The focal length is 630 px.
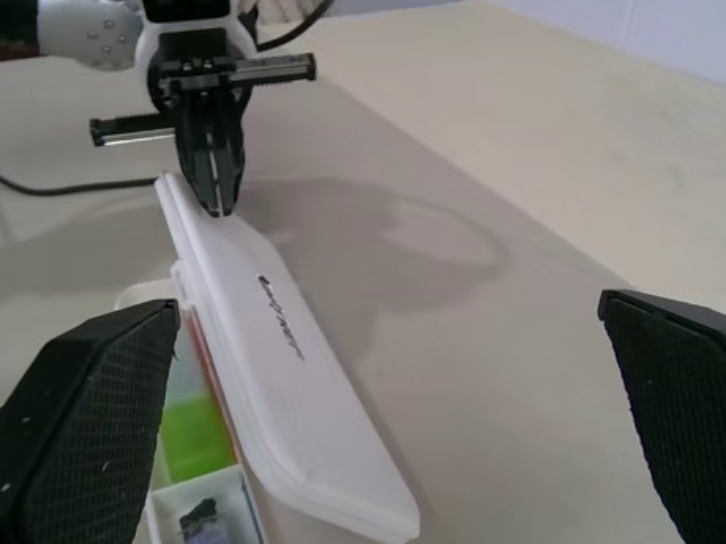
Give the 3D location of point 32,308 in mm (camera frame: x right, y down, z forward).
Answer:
(-194, 21, 360)

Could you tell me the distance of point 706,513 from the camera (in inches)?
3.00

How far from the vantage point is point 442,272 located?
39.5 cm

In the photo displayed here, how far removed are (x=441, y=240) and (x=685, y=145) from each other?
29.1 cm

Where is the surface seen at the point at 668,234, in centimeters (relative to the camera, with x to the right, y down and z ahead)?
(21.3, -2.7, 43.8)

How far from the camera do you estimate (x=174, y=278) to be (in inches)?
12.67

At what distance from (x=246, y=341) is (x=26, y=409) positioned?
0.628 feet

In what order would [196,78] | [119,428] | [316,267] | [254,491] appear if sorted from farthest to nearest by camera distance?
[316,267] → [196,78] → [254,491] → [119,428]

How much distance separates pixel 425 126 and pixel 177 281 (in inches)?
13.05

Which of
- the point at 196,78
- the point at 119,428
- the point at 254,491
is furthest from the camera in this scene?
the point at 196,78

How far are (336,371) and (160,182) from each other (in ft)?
0.49

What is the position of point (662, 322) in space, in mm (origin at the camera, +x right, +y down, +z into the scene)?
(41, 7, 87)

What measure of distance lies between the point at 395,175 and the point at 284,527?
315 mm

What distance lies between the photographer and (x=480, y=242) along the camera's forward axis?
42.6 cm

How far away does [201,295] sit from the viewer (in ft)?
0.92

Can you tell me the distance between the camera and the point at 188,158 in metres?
0.31

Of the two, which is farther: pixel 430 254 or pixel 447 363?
pixel 430 254

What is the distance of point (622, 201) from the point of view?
0.48 metres

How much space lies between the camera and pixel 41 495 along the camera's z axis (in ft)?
0.19

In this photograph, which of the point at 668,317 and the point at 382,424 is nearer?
the point at 668,317

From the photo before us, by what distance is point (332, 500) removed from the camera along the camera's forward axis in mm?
212

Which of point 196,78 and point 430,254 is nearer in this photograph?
point 196,78

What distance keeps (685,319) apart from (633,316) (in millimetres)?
13
